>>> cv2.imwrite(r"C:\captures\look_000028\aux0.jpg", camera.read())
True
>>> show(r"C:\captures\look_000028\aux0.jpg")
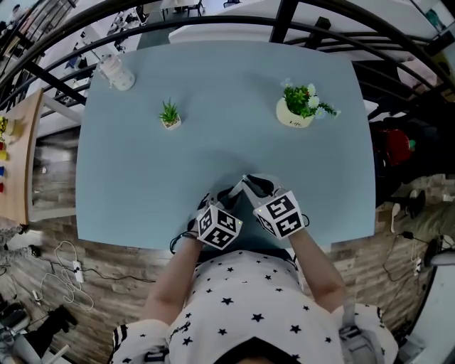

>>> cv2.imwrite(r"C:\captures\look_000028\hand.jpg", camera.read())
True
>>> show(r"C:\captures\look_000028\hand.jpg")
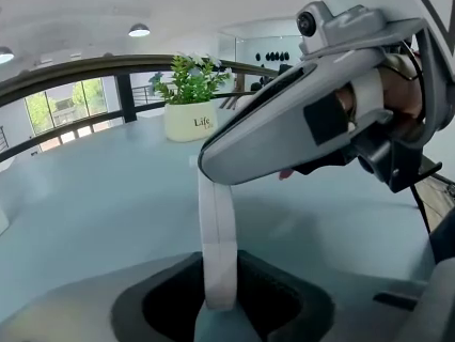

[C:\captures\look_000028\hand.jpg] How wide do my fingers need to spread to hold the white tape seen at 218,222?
0.017 meters or so.
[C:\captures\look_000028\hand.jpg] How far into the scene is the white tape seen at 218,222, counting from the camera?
0.078 meters, roughly.
